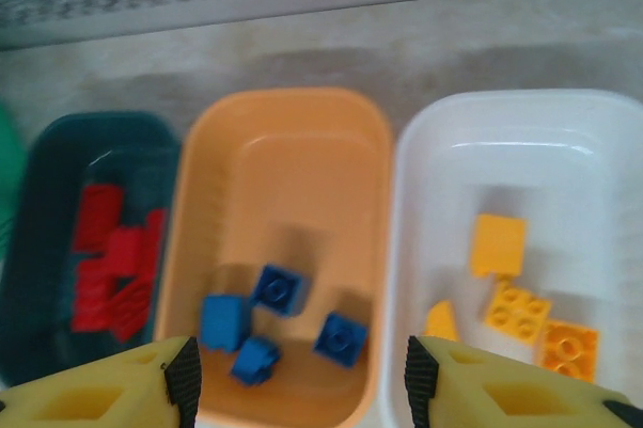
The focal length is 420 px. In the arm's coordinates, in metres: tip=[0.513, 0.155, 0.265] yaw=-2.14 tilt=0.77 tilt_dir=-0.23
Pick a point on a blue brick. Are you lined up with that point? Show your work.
Blue brick: pixel (281, 290)
Spot straight below the gripper: (390, 327)
Error right in the picture ≈ -0.081 m
Error up in the picture ≈ 0.025 m
Picture right, in the arm's axes = (cos(yaw), sin(yaw)) = (cos(-2.14), sin(-2.14)) = (-0.539, -0.842)
Picture up, in the arm's axes = (-sin(yaw), cos(yaw)) = (0.842, -0.539)
Move = error right × picture right + error up × picture up = -0.081 × (-0.539, -0.842) + 0.025 × (0.842, -0.539) = (0.065, 0.055) m
New position = tip + move = (0.513, 0.155) + (0.065, 0.055) = (0.578, 0.210) m
Length of the move = √(0.065² + 0.055²) = 0.085 m
Lined up (within 0.02 m)? 0.085 ≥ 0.02, so no
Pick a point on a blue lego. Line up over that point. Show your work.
Blue lego: pixel (340, 343)
Spot straight below the gripper: (390, 327)
Error right in the picture ≈ -0.043 m
Error up in the picture ≈ -0.013 m
Picture right, in the arm's axes = (cos(yaw), sin(yaw)) = (cos(-2.14), sin(-2.14)) = (-0.539, -0.842)
Picture up, in the arm's axes = (-sin(yaw), cos(yaw)) = (0.842, -0.539)
Move = error right × picture right + error up × picture up = -0.043 × (-0.539, -0.842) + (-0.013) × (0.842, -0.539) = (0.012, 0.043) m
New position = tip + move = (0.513, 0.155) + (0.012, 0.043) = (0.525, 0.198) m
Length of the move = √(0.012² + 0.043²) = 0.045 m
Lined up before moving (within 0.02 m)? 0.045 ≥ 0.02, so no
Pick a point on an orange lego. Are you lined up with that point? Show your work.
Orange lego: pixel (570, 344)
Spot straight below the gripper: (390, 327)
Error right in the picture ≈ 0.111 m
Error up in the picture ≈ -0.012 m
Picture right, in the arm's axes = (cos(yaw), sin(yaw)) = (cos(-2.14), sin(-2.14)) = (-0.539, -0.842)
Picture up, in the arm's axes = (-sin(yaw), cos(yaw)) = (0.842, -0.539)
Move = error right × picture right + error up × picture up = 0.111 × (-0.539, -0.842) + (-0.012) × (0.842, -0.539) = (-0.070, -0.087) m
New position = tip + move = (0.513, 0.155) + (-0.070, -0.087) = (0.443, 0.068) m
Length of the move = √((-0.070)² + (-0.087)²) = 0.112 m
Lined up (within 0.02 m)? 0.112 ≥ 0.02, so no
